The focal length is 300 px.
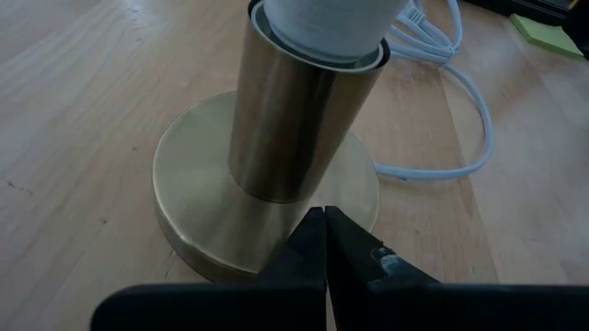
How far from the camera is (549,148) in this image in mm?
230

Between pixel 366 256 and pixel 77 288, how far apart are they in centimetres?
9.3

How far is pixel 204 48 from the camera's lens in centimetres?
19.2

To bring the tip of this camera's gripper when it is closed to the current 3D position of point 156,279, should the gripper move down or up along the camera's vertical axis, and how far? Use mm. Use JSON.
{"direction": "down", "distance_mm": 20}

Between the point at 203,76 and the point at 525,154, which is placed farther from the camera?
the point at 525,154

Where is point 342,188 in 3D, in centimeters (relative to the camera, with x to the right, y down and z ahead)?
(1.9, 0.9, 12.1)

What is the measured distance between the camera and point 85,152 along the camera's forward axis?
4.94 inches

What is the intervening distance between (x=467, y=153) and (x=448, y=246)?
0.269 ft

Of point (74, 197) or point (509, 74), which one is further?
point (509, 74)

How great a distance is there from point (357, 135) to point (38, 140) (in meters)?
0.155

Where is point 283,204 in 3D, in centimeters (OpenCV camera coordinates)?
(-0.5, 1.3, 10.8)

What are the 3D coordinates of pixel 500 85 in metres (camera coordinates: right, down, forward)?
(0.192, -0.078, 0.278)

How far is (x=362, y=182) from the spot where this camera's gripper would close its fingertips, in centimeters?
2.9

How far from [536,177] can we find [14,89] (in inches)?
11.91

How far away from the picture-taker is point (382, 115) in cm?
19.8

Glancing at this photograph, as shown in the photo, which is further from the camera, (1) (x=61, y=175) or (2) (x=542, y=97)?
(2) (x=542, y=97)

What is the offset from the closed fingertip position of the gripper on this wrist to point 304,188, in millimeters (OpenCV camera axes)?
(-8, -12, -6)

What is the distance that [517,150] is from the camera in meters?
0.216

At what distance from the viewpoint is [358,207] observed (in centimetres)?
11.9

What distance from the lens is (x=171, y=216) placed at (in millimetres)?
99

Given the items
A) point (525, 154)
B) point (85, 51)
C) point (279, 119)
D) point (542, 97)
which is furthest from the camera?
point (542, 97)

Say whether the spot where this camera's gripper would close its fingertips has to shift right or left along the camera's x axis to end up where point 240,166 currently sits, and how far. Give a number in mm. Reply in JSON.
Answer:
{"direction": "left", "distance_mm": 29}

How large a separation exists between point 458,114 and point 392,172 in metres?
0.104

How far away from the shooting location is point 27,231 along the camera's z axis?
0.333 ft

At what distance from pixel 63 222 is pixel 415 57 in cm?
26.6

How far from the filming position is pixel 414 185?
0.542ft

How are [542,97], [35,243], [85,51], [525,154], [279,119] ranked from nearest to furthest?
[279,119] < [35,243] < [85,51] < [525,154] < [542,97]
